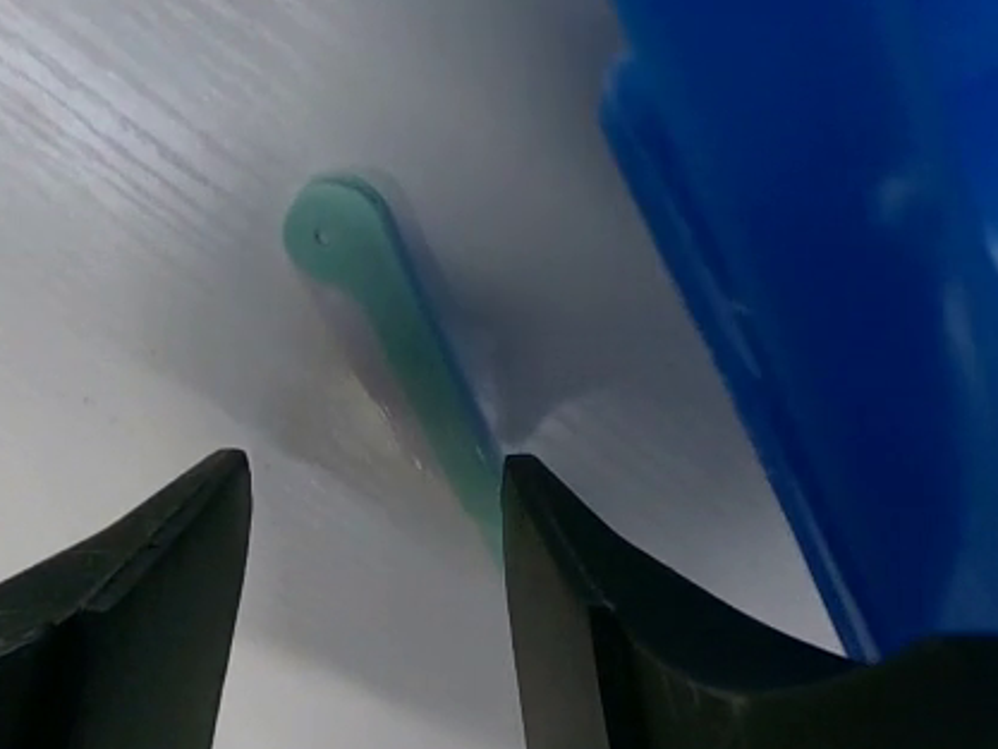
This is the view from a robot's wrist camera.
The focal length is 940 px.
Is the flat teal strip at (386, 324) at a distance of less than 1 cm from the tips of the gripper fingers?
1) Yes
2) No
2) No
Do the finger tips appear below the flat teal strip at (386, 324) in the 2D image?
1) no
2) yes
2) yes
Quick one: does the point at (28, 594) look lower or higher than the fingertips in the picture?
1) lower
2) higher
1) lower
